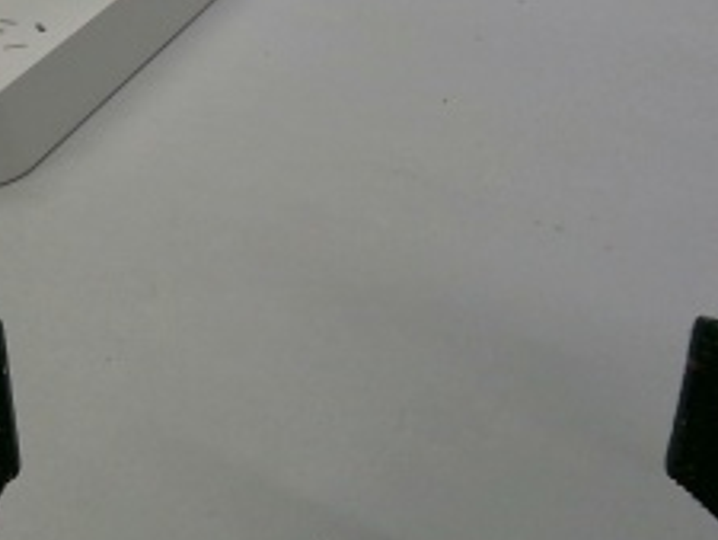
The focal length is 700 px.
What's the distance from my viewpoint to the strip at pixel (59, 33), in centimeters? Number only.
22.6
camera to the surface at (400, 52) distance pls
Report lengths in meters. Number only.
0.278
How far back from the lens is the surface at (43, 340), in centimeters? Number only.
17.4
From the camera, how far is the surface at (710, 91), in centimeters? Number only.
26.2
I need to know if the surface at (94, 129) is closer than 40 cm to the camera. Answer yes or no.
yes
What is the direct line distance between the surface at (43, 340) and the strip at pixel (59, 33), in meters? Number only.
0.113
